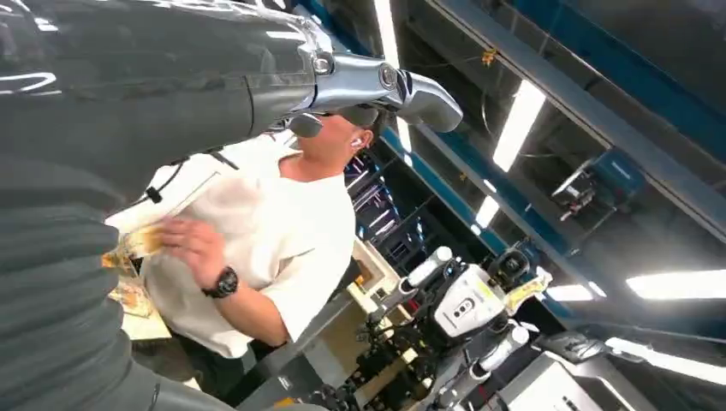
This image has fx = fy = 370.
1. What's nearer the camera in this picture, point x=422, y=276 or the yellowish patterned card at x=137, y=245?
The yellowish patterned card at x=137, y=245
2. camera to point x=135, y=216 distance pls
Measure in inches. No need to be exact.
25in
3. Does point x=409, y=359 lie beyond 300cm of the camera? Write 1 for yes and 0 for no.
0
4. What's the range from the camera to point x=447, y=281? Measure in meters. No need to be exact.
2.06m
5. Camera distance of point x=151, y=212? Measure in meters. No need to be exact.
0.66m
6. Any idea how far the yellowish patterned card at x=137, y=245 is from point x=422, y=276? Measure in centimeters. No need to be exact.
164cm
